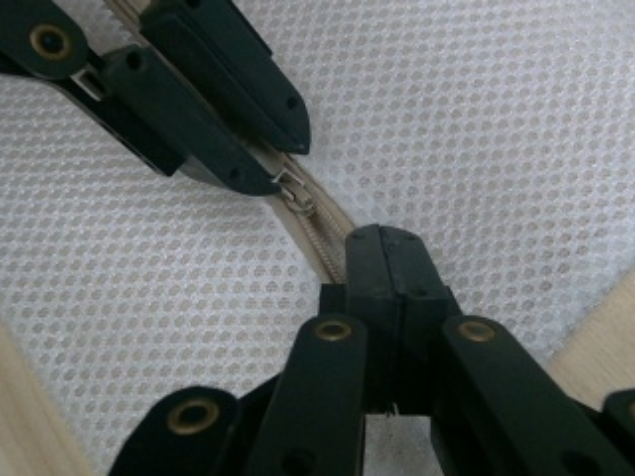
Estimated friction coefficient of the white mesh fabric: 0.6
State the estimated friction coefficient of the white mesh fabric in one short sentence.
The white mesh fabric's estimated friction coefficient is 0.6.

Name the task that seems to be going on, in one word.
Zipping

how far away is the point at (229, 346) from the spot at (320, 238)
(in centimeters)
3.6 cm

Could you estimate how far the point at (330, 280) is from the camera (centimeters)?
10.5 cm

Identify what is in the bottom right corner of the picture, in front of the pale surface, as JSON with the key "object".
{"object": "black gripper finger"}

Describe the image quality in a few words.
Slightly soft and grainy, dim lighting

